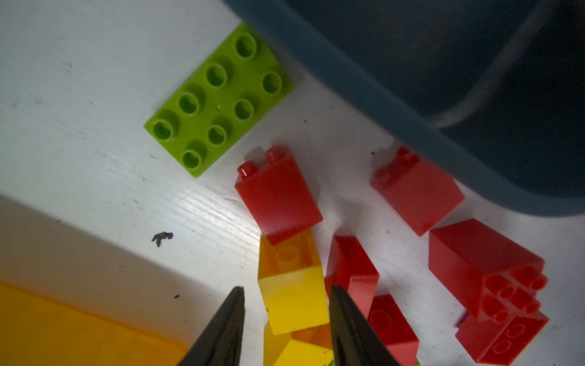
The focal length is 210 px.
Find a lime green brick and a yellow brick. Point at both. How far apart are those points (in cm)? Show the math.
Lime green brick: at (240, 81), depth ≈ 9.0 cm
Yellow brick: at (291, 282), depth ≈ 9.8 cm
Difference in the image plane ≈ 8.9 cm
Depth difference = 9.8 - 9.0 = 0.8 cm
Straight-line distance = √(difference in the image plane² + depth difference²) = √(8.9² + 0.8²) = 8.9 cm
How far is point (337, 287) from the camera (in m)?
0.091
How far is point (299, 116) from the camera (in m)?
0.105
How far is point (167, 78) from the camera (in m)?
0.094
